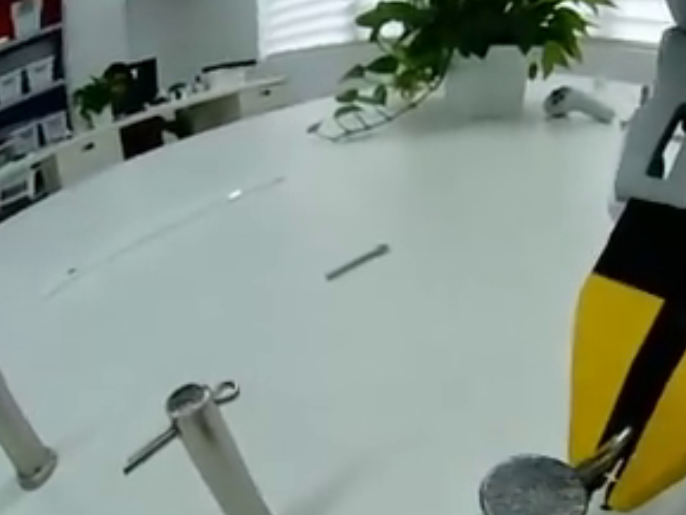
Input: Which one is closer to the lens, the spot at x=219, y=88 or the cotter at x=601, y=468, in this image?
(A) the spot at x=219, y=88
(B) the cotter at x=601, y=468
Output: (B) the cotter at x=601, y=468
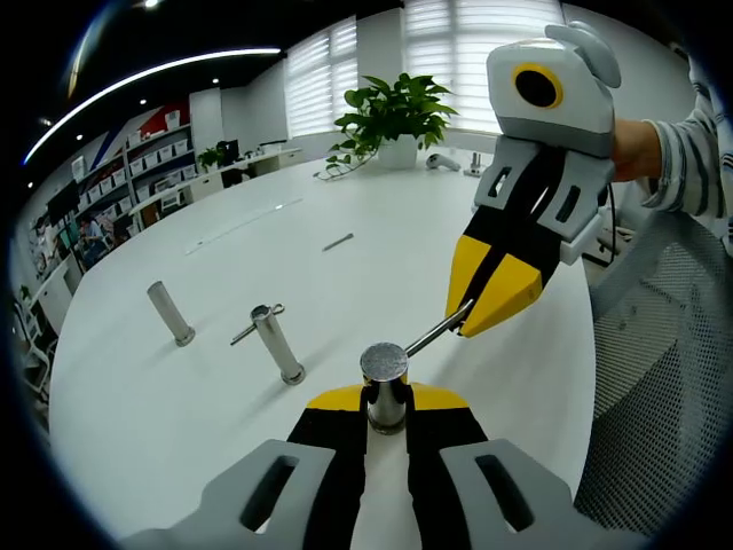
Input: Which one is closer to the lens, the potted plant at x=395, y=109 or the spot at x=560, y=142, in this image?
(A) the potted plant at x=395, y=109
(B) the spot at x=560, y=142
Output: (B) the spot at x=560, y=142
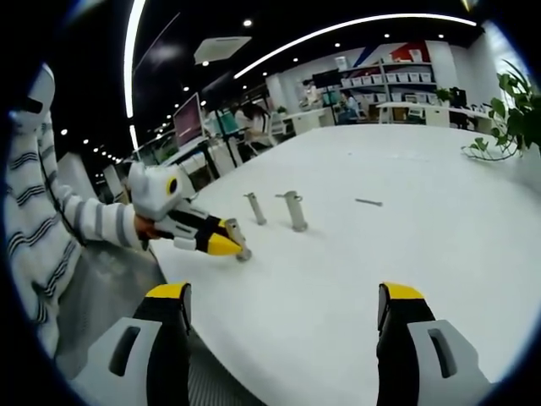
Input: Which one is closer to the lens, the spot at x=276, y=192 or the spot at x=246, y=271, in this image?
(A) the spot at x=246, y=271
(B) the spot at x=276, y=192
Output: (A) the spot at x=246, y=271
